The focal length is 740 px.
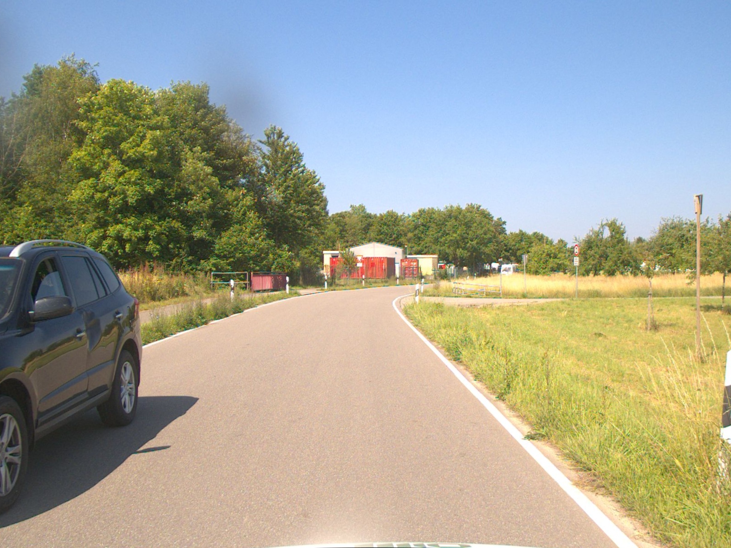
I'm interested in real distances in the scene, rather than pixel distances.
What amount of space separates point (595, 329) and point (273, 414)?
758 inches

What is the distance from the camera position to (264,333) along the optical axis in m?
17.9

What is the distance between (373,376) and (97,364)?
4880 mm

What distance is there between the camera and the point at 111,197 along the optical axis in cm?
4653

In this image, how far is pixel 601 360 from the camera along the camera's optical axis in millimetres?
16225

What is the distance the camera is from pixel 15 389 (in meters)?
5.11

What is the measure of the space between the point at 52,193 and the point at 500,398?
1823 inches

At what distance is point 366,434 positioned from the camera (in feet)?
22.6

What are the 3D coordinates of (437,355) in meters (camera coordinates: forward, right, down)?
(13.47, 1.31, 1.42)

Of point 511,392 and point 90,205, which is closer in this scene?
point 511,392

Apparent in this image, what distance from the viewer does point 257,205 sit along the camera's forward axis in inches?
2269

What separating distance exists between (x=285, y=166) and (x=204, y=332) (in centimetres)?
4512

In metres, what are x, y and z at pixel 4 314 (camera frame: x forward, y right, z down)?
(5.92, -2.88, 0.31)

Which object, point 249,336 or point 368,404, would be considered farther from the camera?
point 249,336

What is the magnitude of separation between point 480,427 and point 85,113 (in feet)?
145

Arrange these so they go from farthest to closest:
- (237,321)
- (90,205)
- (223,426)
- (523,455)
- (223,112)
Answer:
(223,112), (90,205), (237,321), (223,426), (523,455)

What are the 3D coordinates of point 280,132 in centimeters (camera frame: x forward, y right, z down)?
(6359, -734, -1162)

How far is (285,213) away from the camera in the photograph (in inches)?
2373

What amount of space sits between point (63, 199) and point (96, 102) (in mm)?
6134

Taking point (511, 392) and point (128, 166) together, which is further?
point (128, 166)

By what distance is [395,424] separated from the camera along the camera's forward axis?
737 centimetres

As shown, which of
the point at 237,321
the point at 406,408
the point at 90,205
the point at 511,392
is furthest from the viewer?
the point at 90,205

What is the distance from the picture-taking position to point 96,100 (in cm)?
4478
